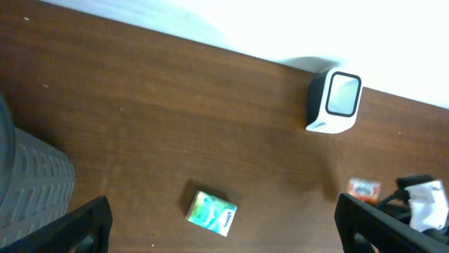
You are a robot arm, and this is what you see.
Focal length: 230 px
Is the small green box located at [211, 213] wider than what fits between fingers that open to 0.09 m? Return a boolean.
False
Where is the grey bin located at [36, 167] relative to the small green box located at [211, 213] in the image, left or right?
Left.
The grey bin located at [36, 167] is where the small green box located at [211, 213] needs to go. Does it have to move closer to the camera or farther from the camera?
Closer.
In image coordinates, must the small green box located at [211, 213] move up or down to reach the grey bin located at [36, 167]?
Up.
